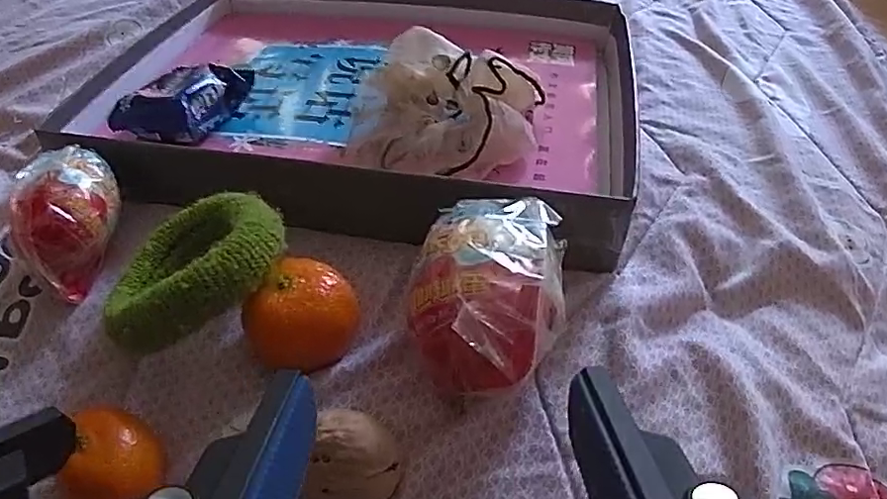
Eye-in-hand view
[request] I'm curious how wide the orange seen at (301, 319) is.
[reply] Around 36 mm.
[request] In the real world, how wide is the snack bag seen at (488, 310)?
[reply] Around 48 mm.
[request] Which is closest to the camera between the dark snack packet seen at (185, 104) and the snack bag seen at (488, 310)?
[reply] The snack bag.
